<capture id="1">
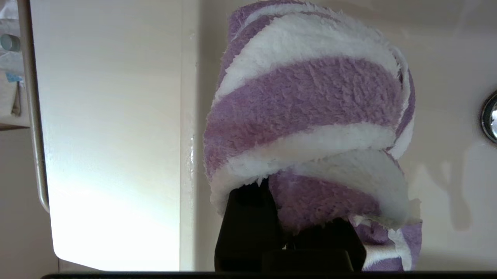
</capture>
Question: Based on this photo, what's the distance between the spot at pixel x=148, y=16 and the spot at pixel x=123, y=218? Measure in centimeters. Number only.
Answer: 24.1

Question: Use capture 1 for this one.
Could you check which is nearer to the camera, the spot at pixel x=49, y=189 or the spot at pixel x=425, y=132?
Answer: spot at pixel x=425, y=132

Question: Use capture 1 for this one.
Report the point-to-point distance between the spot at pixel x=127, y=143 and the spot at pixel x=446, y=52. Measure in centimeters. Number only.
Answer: 35.0

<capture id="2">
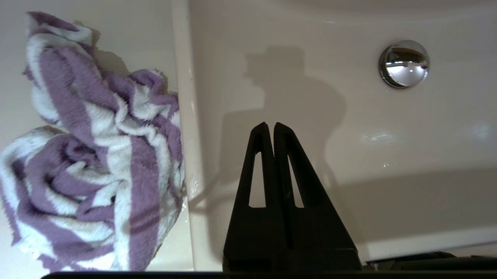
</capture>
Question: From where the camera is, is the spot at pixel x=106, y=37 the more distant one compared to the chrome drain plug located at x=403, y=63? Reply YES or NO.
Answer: NO.

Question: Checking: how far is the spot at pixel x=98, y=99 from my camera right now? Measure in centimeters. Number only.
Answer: 21.2

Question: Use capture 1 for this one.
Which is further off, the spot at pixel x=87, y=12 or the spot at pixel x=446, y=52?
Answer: spot at pixel x=87, y=12

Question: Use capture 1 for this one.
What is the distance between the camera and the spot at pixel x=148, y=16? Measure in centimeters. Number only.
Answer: 27.9

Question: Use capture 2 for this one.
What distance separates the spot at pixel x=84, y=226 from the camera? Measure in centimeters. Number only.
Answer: 22.9

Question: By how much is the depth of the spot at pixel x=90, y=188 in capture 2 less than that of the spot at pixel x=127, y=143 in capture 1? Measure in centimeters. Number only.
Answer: 6.4

